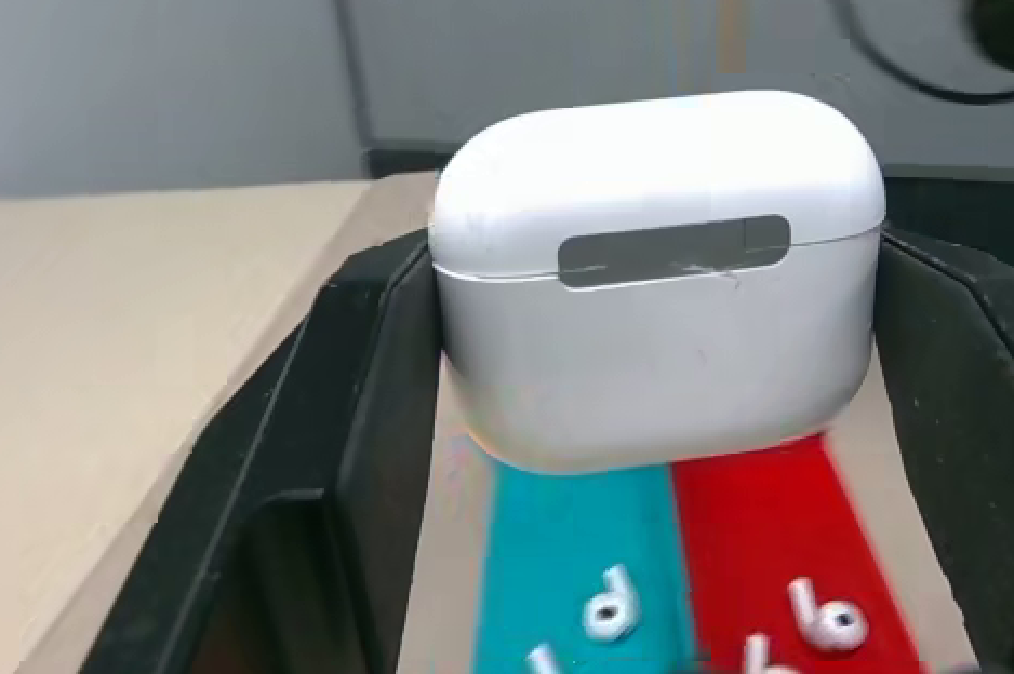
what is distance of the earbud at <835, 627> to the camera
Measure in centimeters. ~27.5 centimeters
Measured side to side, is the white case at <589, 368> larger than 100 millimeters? no
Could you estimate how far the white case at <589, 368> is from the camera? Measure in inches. ~3.6 inches
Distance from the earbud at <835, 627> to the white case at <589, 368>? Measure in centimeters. ~23.5 centimeters
